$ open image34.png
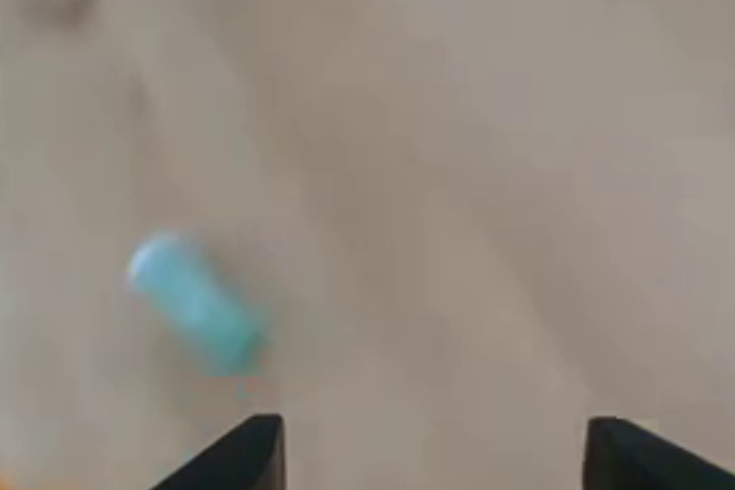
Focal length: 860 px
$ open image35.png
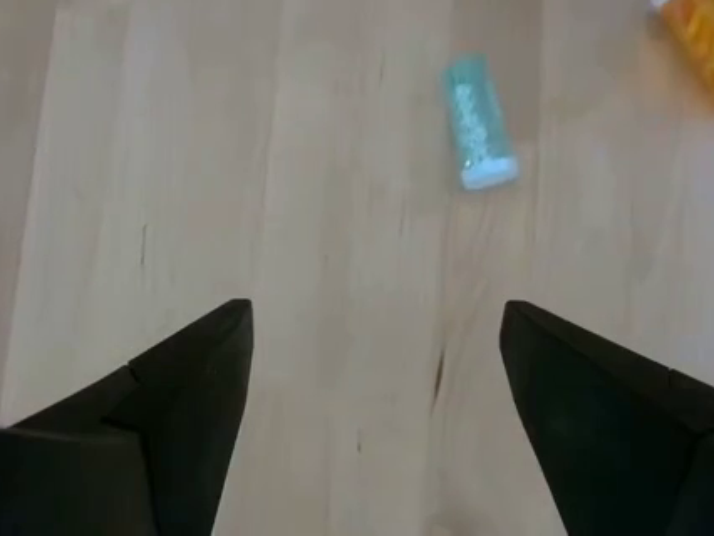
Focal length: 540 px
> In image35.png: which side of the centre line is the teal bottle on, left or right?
right
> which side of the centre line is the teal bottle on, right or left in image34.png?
left
